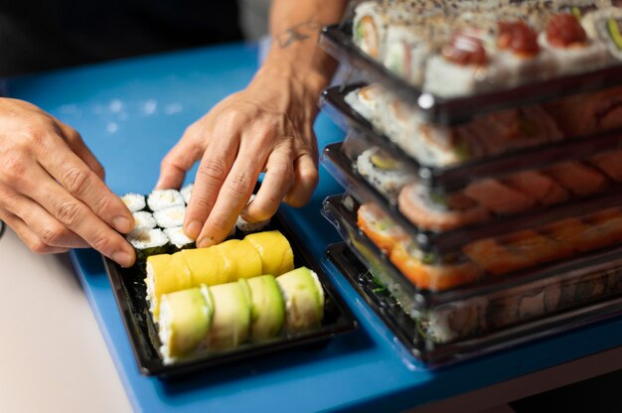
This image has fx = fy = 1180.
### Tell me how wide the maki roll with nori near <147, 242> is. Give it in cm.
About 2.5 cm

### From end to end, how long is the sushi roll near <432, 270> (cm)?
About 5.8 cm

